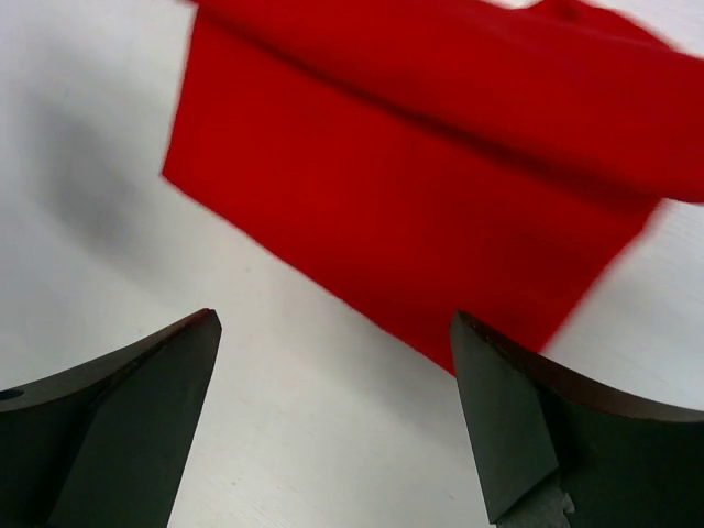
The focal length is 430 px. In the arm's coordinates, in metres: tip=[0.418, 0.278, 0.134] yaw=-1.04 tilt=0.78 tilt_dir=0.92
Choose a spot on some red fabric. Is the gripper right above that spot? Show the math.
Red fabric: pixel (441, 156)
Spot straight below the gripper: (407, 269)
Gap right in the image ≈ 0.018 m
Gap up in the image ≈ 0.061 m
Image right, in the arm's axes = (cos(yaw), sin(yaw)) = (cos(-1.04), sin(-1.04)) = (0.506, -0.862)
Image up, in the arm's axes = (-sin(yaw), cos(yaw)) = (0.862, 0.506)
Move = gap right * image right + gap up * image up = 0.018 * (0.506, -0.862) + 0.061 * (0.862, 0.506) = (0.062, 0.015) m
New position = tip + move = (0.418, 0.278) + (0.062, 0.015) = (0.480, 0.293) m
Distance to move = sqrt(0.062^2 + 0.015^2) = 0.064 m
Lined up (within 0.02 m)? 0.064 >= 0.02, so no
